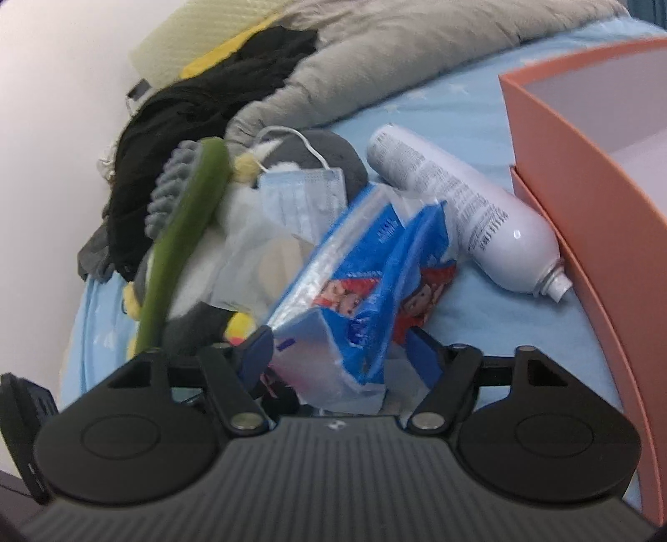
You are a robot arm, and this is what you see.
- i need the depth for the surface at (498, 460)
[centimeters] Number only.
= 4.1
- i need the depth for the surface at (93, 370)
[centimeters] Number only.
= 42.8
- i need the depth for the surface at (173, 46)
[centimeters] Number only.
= 125.7
